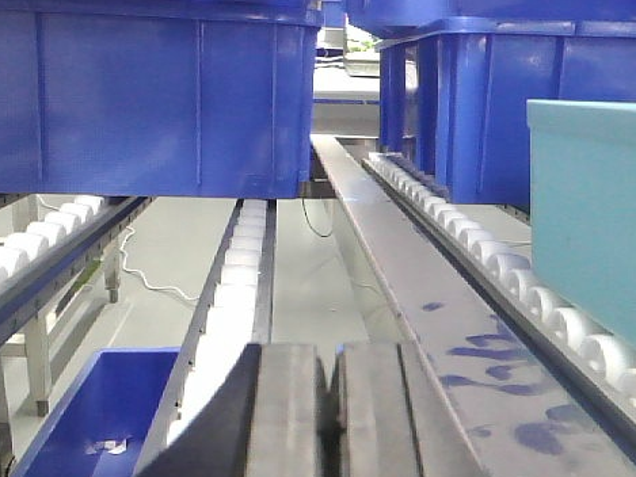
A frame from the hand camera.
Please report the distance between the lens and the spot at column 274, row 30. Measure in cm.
55.7cm

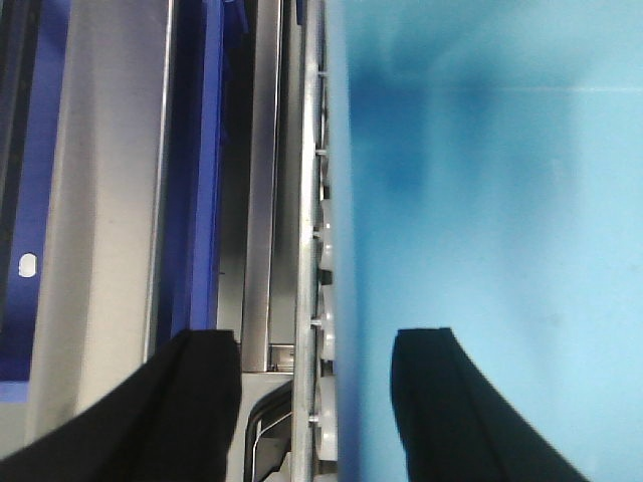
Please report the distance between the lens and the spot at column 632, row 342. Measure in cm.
19.8cm

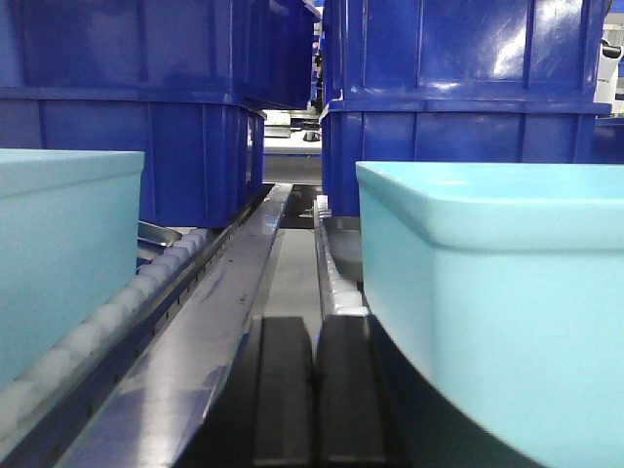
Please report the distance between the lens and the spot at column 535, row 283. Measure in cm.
18.6cm

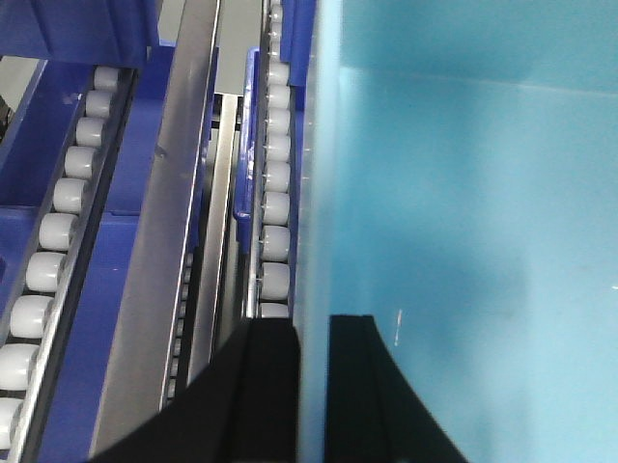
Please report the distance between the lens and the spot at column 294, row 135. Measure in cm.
49.3cm

